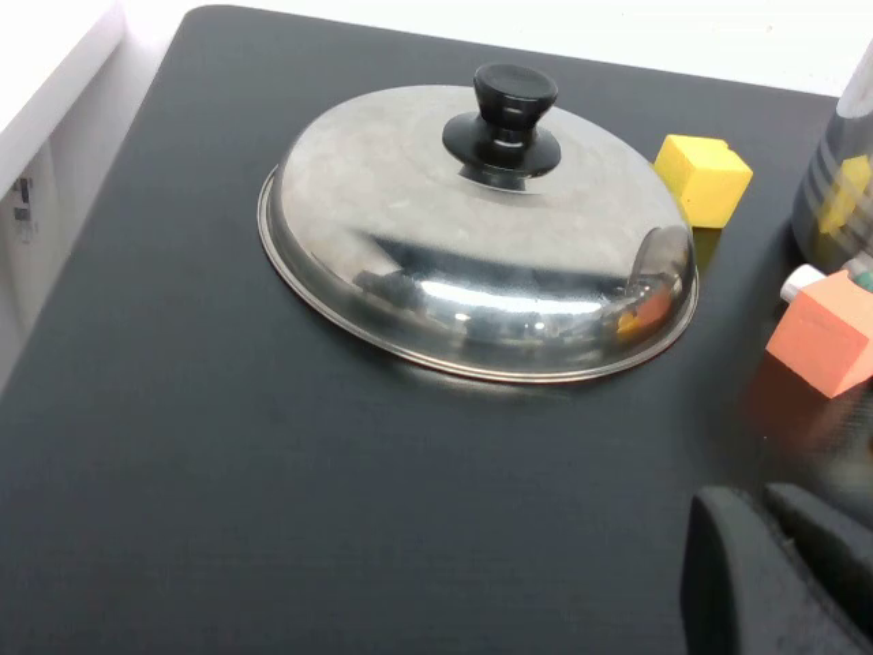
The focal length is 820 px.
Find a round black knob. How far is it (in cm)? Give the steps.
Location: (513, 94)
Endpoints: (476, 97), (555, 97)
Apparent span = 555 − 476 = 79 px
Actual span ≈ 3.5 cm
Depth = focal length × actual span / apparent span = 820 × 3.5 / 79 = 36.3 cm
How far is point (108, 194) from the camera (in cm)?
41.4
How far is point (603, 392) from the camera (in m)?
0.356
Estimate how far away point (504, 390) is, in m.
0.348
